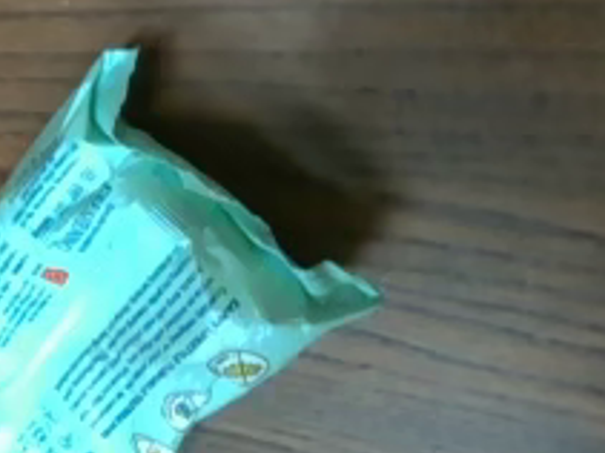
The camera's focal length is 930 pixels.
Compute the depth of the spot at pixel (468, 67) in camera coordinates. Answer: 0.182 m
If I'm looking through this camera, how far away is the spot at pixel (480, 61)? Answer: 0.181 m
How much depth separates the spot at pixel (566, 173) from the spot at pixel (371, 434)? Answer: 0.038 m
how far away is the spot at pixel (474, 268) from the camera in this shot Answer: 0.199 m
